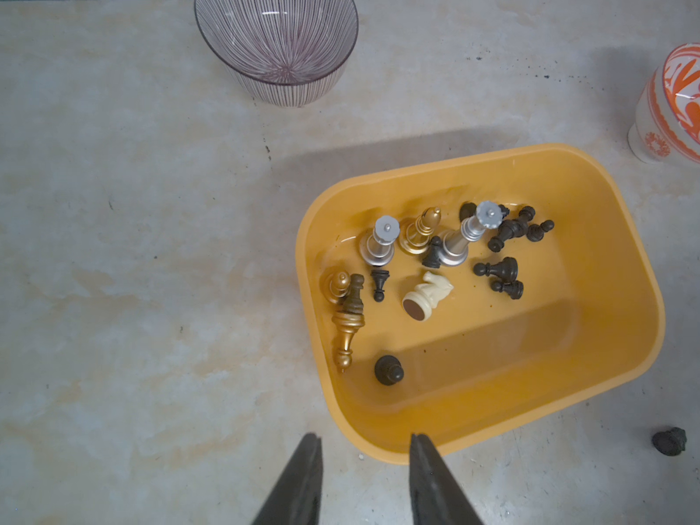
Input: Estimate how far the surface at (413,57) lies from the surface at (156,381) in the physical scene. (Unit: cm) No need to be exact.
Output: 35 cm
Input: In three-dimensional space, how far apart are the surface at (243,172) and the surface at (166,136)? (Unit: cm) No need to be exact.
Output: 7 cm
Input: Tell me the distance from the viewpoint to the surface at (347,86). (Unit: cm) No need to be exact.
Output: 28 cm
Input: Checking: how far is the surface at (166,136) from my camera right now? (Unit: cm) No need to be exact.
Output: 25 cm
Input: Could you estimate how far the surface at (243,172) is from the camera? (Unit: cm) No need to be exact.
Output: 25 cm
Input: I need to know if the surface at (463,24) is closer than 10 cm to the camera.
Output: no
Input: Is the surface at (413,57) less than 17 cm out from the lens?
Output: no
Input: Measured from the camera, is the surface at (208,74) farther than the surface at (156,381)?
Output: yes
